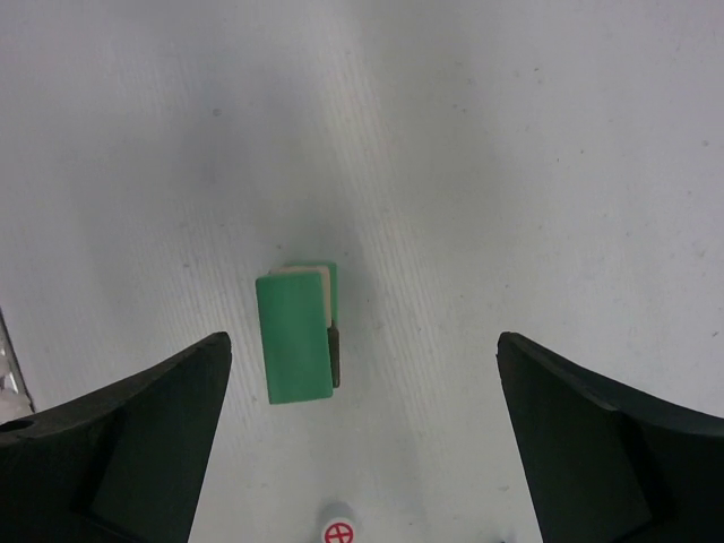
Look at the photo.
Find the depth of pixel (700, 313). (in m) Answer: 0.310
How much distance separates the camera from pixel (591, 250)? (in m) Answer: 0.296
Tell me: pixel (278, 296) or pixel (466, 278), which is nearer the camera? Answer: pixel (278, 296)
How far from the camera would you say pixel (16, 149) is? (in m) Answer: 0.245
How far away does pixel (490, 65) sit from the point where this was shot? (in m) Answer: 0.278
How far does the camera sit from pixel (347, 153)? (in m) Answer: 0.270
Please determine how far apart pixel (16, 149) and pixel (278, 296) are. (in m) Answer: 0.181
Now find how far pixel (700, 313) is from pixel (591, 250). (in m) Answer: 0.097
